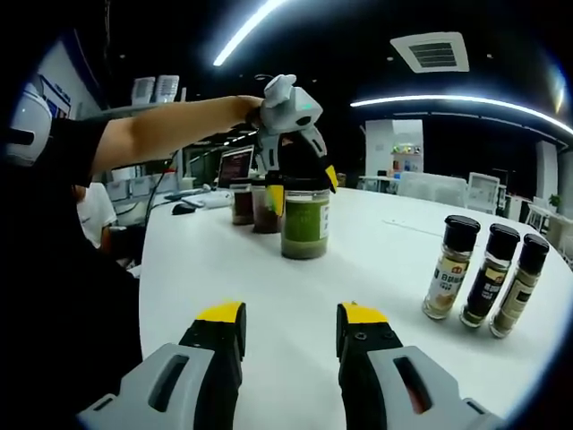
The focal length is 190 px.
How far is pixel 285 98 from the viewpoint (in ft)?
0.72

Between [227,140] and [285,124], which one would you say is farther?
[227,140]

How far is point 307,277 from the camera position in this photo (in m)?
0.25

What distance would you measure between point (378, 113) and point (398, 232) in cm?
545.4

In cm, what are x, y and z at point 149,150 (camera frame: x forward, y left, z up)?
(24.6, 24.4, 11.3)

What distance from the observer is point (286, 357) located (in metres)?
0.13

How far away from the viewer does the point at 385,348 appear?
0.06m

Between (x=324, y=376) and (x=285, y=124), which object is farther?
(x=285, y=124)

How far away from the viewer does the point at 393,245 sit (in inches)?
13.19

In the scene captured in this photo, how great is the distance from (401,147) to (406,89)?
1.30 meters

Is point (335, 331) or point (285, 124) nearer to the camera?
point (335, 331)

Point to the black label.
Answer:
(487, 276)

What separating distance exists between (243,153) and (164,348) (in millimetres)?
942

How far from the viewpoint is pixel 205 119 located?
10.65 inches

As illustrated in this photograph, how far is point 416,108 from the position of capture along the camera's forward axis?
3384 millimetres

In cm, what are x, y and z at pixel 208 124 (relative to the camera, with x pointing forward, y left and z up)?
(27.8, 14.2, 16.0)

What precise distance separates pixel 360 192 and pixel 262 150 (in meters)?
0.92

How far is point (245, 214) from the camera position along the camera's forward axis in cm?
48.8
